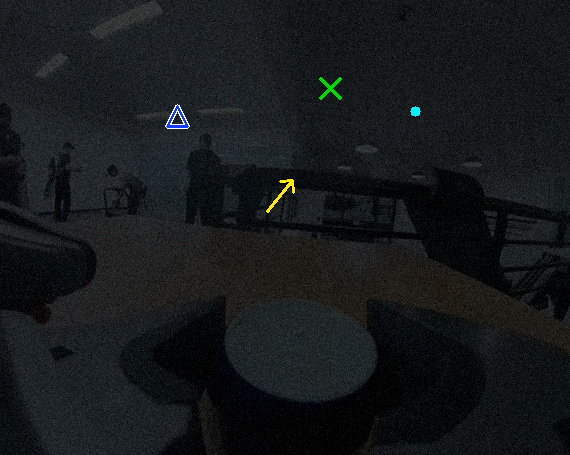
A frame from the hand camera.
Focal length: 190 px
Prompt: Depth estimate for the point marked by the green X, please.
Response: around 3.20m

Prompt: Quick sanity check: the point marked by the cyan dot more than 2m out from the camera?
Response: yes

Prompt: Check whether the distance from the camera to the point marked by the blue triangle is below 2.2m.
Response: no

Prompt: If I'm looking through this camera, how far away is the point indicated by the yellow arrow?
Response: around 0.80m

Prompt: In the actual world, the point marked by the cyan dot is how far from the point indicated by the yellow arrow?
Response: around 4.44m

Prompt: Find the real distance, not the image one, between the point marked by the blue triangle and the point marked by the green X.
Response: around 4.39m

